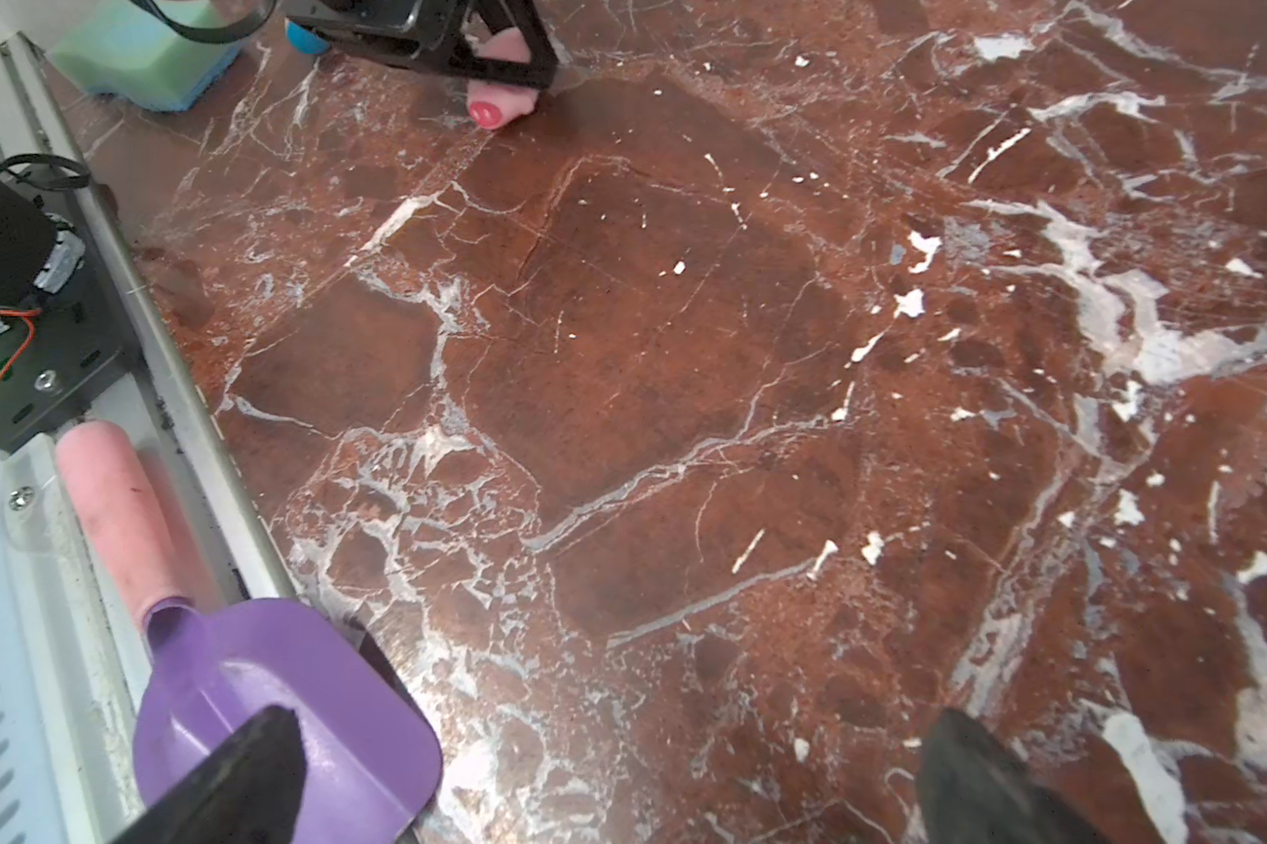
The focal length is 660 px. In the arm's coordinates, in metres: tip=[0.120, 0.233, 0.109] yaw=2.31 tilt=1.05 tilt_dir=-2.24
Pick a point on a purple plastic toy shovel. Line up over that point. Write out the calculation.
Purple plastic toy shovel: at (258, 655)
Going straight down, the gripper lands at: (696, 767)
Error right in the picture ~ -0.125 m
Error up in the picture ~ 0.029 m
Picture right, in the arm's axes = (cos(yaw), sin(yaw)) = (cos(2.31), sin(2.31)) = (-0.674, 0.739)
Picture up, in the arm's axes = (-sin(yaw), cos(yaw)) = (-0.739, -0.674)
Move = error right * picture right + error up * picture up = -0.125 * (-0.674, 0.739) + 0.029 * (-0.739, -0.674) = (0.063, -0.112) m
Goal = tip + move = (0.120, 0.233) + (0.063, -0.112) = (0.183, 0.121) m
Distance to move = sqrt(0.063**2 + (-0.112)**2) = 0.129 m
Lined up before moving (within 0.02 m)? 0.129 >= 0.02, so no
